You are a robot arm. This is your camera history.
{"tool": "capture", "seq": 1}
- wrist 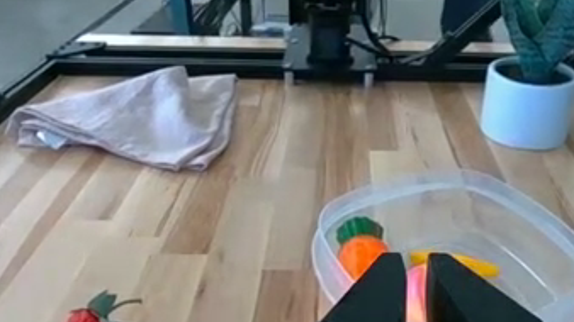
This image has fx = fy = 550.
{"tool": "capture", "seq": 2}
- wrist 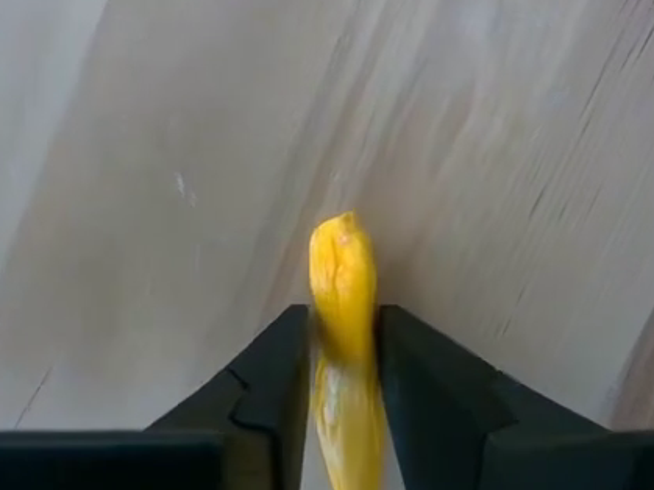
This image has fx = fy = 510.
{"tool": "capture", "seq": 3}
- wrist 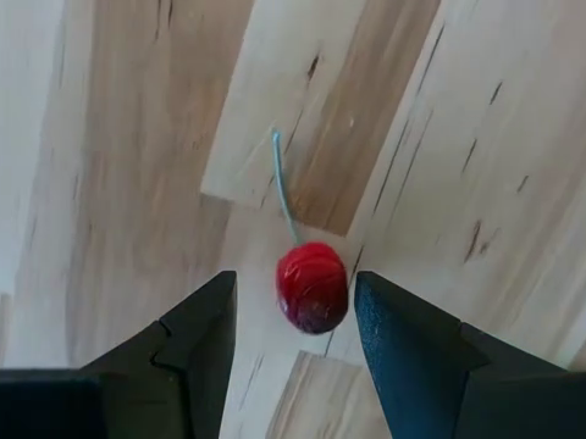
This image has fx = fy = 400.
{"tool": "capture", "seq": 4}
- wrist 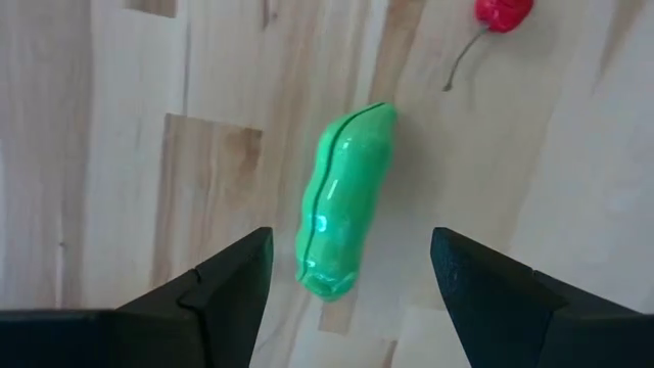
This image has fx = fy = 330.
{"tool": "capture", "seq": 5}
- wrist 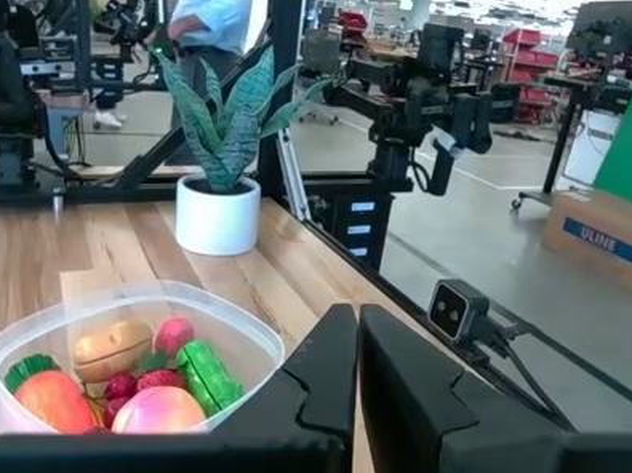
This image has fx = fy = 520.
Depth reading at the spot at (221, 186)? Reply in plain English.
The camera sees the spot at (221, 186) at a depth of 61.3 centimetres.

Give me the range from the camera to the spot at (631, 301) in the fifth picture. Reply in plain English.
From where the picture was taken, the spot at (631, 301) in the fifth picture is about 258.0 centimetres away.

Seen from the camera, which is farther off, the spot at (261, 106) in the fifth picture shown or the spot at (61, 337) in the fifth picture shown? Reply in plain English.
Ranking the spot at (261, 106) in the fifth picture shown and the spot at (61, 337) in the fifth picture shown by depth, the farther comes out as the spot at (261, 106) in the fifth picture shown.

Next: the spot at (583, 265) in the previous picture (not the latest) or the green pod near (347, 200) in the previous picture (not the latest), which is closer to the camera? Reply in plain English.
Looking at the spot at (583, 265) in the previous picture (not the latest) and the green pod near (347, 200) in the previous picture (not the latest), what sits nearer the lens is the green pod near (347, 200) in the previous picture (not the latest).

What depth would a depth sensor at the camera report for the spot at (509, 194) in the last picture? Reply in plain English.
The spot at (509, 194) in the last picture lies at roughly 405.0 centimetres from the camera.

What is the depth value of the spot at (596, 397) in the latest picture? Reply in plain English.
The depth of the spot at (596, 397) in the latest picture is 183.1 centimetres.

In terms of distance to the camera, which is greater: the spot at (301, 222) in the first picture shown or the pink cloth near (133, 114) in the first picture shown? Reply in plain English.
Between the spot at (301, 222) in the first picture shown and the pink cloth near (133, 114) in the first picture shown, the one lying at greater depth is the pink cloth near (133, 114) in the first picture shown.

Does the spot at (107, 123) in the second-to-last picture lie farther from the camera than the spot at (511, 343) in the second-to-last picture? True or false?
true

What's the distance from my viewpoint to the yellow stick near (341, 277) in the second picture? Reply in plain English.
Relative to the camera, the yellow stick near (341, 277) in the second picture sits at a depth of 9.9 centimetres.

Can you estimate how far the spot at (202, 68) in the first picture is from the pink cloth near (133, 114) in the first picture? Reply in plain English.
The actual distance between the pink cloth near (133, 114) in the first picture and the spot at (202, 68) in the first picture is close to 19.1 centimetres.

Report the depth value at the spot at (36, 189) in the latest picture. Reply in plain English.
The image puts the spot at (36, 189) in the latest picture at a depth of 66.5 centimetres.

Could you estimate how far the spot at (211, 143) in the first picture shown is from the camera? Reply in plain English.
Seen from the camera, the spot at (211, 143) in the first picture shown lies at a depth of 58.2 centimetres.

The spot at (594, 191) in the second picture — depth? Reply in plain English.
The depth at the spot at (594, 191) in the second picture is 11.0 centimetres.

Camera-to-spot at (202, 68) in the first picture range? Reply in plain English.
The distance between the camera and the spot at (202, 68) in the first picture comes out to 77.9 centimetres.

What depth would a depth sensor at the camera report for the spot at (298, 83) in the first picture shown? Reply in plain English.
Seen from the camera, the spot at (298, 83) in the first picture shown lies at a depth of 73.8 centimetres.

